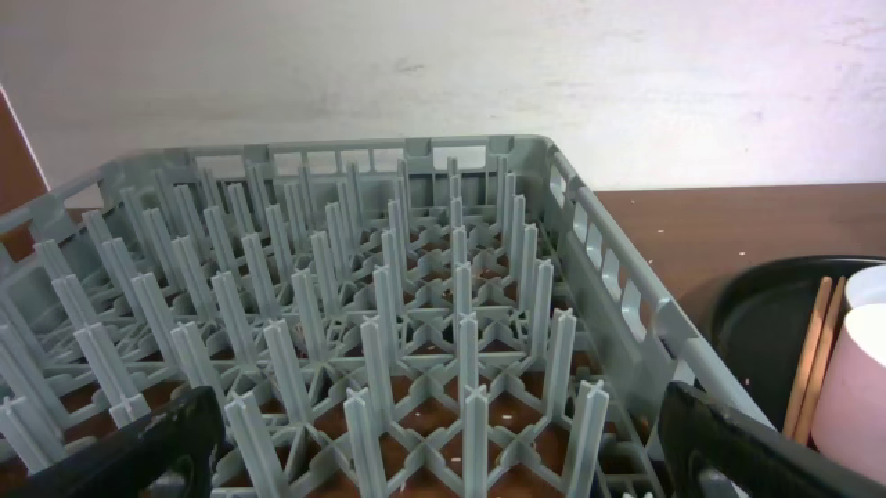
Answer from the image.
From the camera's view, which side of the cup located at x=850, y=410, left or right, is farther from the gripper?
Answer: Right.
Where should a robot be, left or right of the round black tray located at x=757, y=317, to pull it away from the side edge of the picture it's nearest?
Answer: Left.
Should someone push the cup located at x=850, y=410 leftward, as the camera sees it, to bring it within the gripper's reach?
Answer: Yes.
